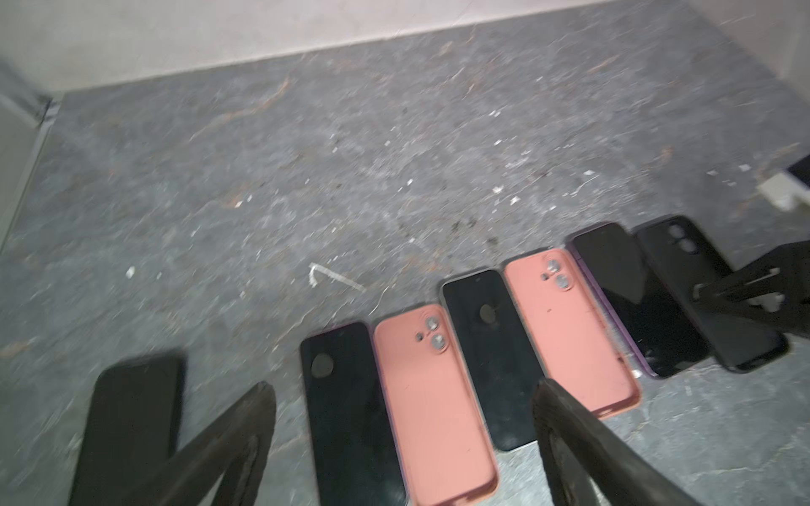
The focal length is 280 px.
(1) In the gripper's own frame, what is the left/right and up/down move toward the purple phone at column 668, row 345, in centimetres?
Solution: Right 26.4 centimetres, down 12.6 centimetres.
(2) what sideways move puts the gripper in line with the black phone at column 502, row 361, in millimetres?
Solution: Right 95 millimetres.
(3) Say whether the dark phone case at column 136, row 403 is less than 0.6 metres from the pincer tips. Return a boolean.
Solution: True
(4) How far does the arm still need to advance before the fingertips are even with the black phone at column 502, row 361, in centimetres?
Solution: Approx. 13.0 centimetres.
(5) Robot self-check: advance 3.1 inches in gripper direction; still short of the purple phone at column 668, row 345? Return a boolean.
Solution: True
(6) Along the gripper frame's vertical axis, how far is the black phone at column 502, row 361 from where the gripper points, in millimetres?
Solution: Down 130 millimetres.
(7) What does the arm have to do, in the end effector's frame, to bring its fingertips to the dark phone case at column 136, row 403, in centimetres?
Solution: Left 23.8 centimetres, down 14.9 centimetres, forward 10.7 centimetres.
